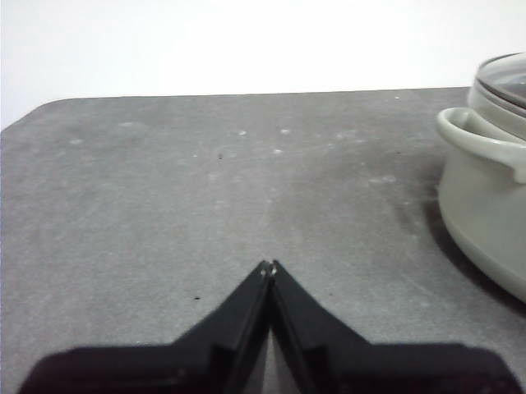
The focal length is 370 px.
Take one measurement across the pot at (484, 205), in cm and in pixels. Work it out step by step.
True size: about 16.4 cm
Edge pixels: (481, 64), (481, 270)
Size in pixels = 270 - 64 = 206 px
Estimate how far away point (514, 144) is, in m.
0.217
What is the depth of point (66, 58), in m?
0.699
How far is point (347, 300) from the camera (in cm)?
28.3
